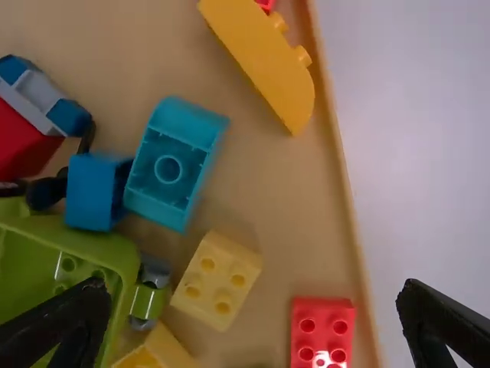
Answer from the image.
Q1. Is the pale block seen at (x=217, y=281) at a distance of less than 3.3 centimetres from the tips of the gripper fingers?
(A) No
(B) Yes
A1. (A)

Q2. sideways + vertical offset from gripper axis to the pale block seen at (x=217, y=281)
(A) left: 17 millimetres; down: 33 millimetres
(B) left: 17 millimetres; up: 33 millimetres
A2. (A)

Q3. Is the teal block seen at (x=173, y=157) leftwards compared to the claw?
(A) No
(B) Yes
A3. (B)

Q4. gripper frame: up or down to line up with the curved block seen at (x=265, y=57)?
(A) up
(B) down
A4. (A)

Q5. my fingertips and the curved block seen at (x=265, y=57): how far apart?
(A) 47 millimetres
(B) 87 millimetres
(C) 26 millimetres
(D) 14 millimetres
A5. (B)

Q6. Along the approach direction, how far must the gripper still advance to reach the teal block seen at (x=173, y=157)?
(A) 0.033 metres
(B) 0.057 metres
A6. (B)

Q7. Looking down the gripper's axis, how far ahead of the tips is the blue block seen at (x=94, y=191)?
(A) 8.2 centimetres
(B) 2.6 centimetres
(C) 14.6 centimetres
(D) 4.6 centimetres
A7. (D)

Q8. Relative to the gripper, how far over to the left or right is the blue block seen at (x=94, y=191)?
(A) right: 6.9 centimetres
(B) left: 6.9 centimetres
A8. (B)

